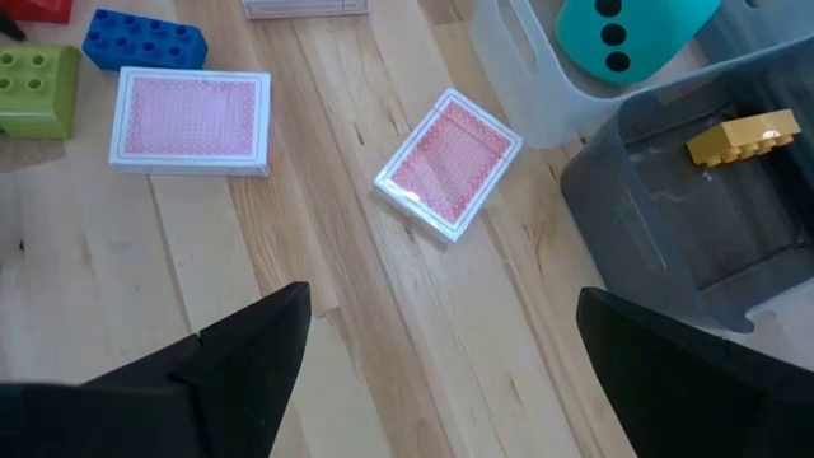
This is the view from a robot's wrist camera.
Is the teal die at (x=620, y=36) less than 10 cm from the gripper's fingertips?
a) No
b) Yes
a) No
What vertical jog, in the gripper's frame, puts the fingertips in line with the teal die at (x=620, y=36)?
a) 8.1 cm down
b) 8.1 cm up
b) 8.1 cm up
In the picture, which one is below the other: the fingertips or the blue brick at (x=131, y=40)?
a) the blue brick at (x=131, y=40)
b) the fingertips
b) the fingertips
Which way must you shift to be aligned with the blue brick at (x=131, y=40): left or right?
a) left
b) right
a) left
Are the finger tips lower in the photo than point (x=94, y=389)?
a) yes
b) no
b) no
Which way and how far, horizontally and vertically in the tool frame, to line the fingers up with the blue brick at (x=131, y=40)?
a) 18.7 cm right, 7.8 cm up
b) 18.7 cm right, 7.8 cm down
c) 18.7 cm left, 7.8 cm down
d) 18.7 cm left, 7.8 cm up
d) 18.7 cm left, 7.8 cm up
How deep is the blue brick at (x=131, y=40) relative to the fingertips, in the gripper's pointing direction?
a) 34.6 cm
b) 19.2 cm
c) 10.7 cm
b) 19.2 cm
